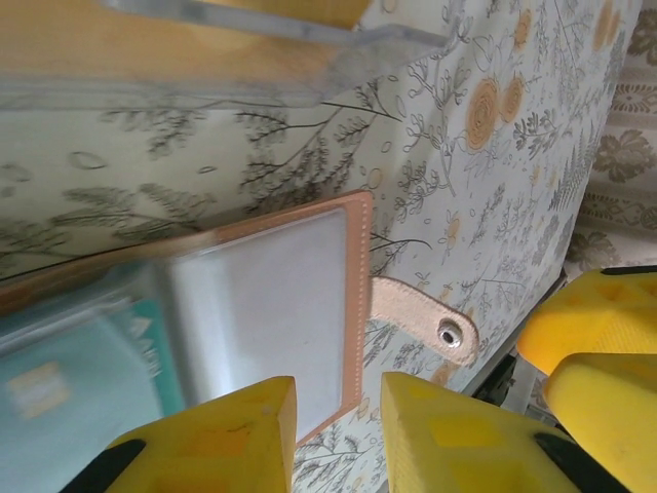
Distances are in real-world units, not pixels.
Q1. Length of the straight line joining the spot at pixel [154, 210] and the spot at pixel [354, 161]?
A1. 7.8 cm

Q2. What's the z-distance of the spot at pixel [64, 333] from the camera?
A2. 8.0 cm

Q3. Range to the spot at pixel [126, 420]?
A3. 9.7 cm

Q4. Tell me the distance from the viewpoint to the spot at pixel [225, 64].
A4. 9.6 cm

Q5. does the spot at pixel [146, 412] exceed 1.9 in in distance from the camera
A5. Yes

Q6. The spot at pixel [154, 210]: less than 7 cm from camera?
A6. No

